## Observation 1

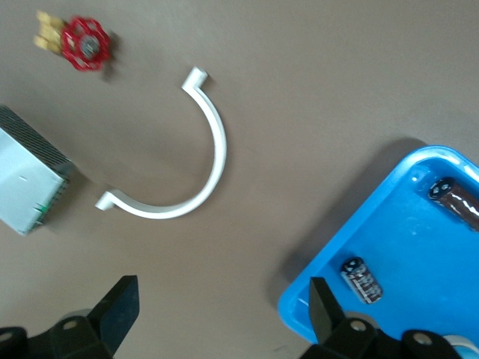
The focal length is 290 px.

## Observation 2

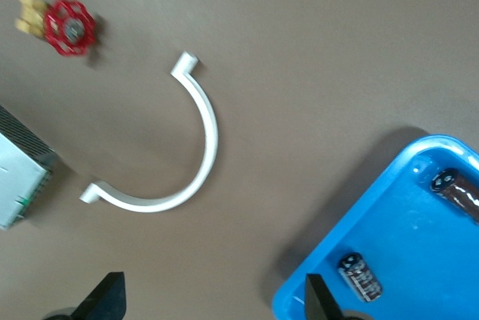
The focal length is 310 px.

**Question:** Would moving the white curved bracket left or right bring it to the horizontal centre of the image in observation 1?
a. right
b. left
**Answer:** a

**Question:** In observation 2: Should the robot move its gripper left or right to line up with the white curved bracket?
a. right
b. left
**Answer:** b

